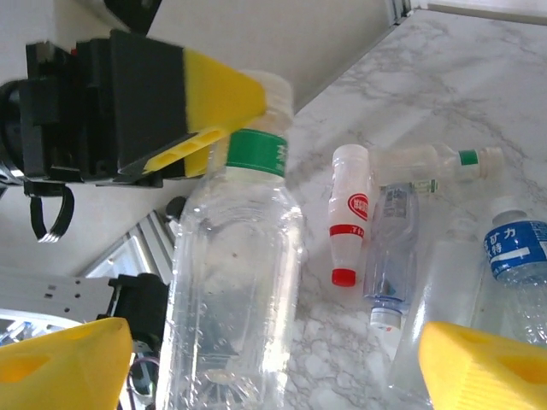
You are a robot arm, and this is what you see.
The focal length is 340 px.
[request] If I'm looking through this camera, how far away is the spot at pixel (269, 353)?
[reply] 14.2 centimetres.
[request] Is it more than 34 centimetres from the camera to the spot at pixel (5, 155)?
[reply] Nope.
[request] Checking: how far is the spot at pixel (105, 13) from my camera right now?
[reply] 17.0 centimetres.
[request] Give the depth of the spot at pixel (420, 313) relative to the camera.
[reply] 34.1 centimetres.
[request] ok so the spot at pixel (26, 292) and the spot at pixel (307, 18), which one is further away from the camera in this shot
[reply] The spot at pixel (307, 18).
